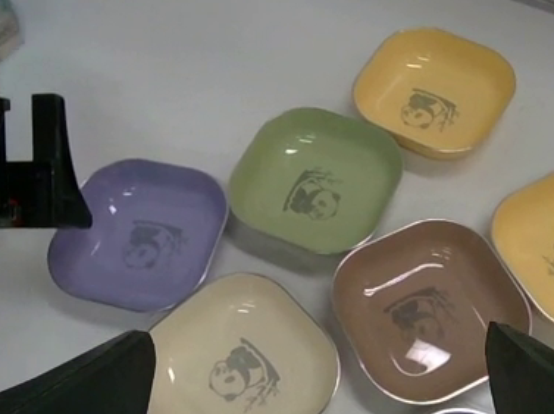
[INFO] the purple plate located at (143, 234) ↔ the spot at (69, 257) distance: 2.6 inches
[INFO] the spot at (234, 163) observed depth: 22.9 inches
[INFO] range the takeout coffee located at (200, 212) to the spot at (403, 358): takeout coffee not visible
